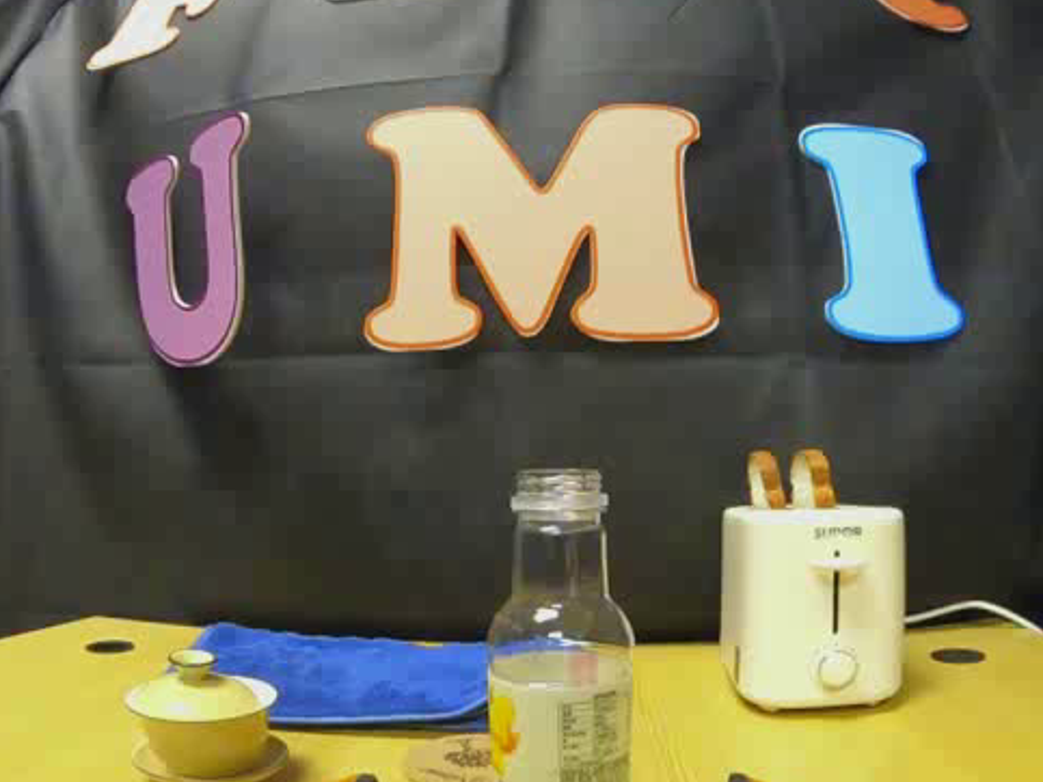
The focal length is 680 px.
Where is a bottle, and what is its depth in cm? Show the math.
Location: (558, 638)
Endpoints: (489, 673), (629, 673)
Apparent size = 629 - 489 = 140 px
Actual size ~ 5.3 cm
Distance = focal length * actual size / apparent size = 680 * 5.3 / 140 = 25.7 cm
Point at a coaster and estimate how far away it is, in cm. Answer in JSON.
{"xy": [443, 761], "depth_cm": 37.2}
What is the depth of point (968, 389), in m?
0.618
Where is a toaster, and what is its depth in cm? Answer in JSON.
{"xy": [817, 556], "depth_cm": 43.9}
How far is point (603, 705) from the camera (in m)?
0.246
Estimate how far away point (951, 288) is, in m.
0.619
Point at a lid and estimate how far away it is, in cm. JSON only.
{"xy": [175, 696], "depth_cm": 30.2}
